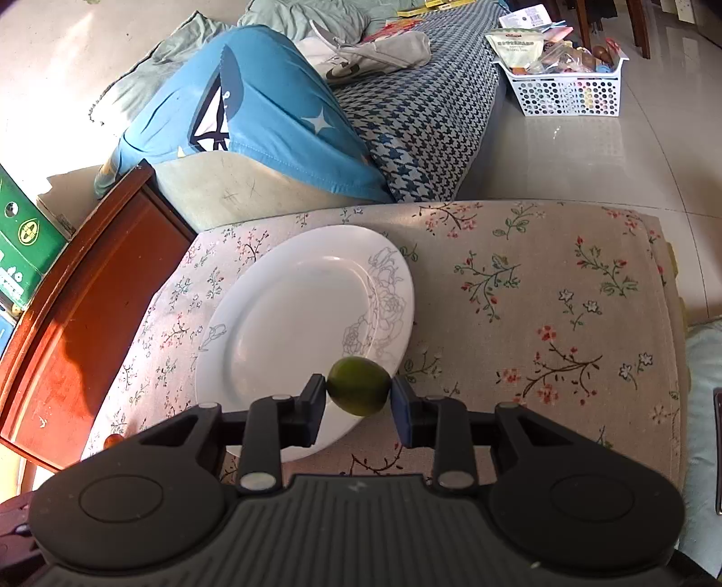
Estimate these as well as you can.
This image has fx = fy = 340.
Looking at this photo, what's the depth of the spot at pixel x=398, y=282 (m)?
0.224
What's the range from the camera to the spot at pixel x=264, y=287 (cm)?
30.5
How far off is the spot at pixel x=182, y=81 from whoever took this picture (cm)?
25.1
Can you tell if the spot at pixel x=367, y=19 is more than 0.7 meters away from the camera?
yep
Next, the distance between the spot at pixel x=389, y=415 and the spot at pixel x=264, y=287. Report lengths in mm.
175
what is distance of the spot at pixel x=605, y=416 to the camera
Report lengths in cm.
13.0
